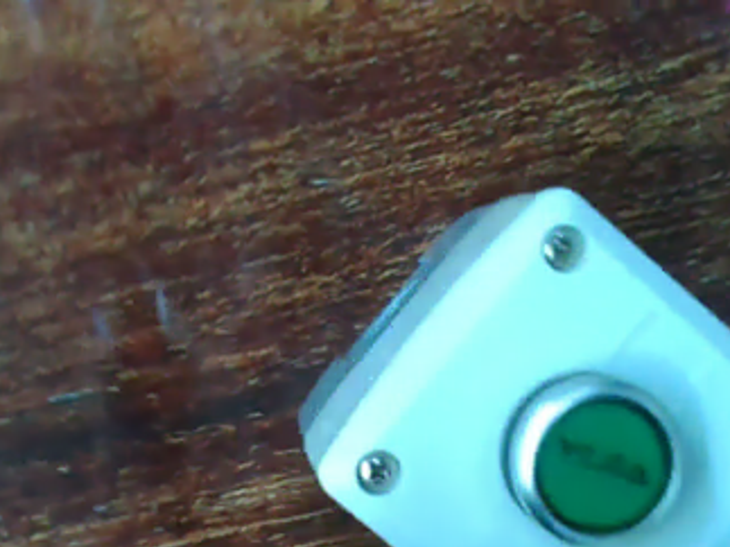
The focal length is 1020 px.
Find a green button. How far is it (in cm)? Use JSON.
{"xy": [604, 453], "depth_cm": 17.3}
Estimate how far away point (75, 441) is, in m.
0.249
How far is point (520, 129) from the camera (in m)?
0.250
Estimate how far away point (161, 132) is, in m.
0.242
